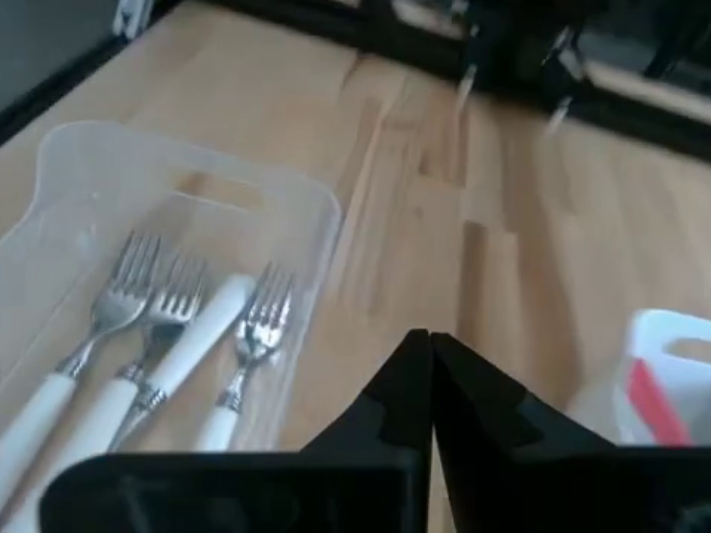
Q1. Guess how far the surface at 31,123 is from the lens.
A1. 34.3 centimetres

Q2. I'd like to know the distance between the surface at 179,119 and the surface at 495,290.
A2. 27.2 centimetres

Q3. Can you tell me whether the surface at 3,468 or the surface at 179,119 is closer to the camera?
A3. the surface at 3,468

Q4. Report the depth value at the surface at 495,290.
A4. 33.0 centimetres

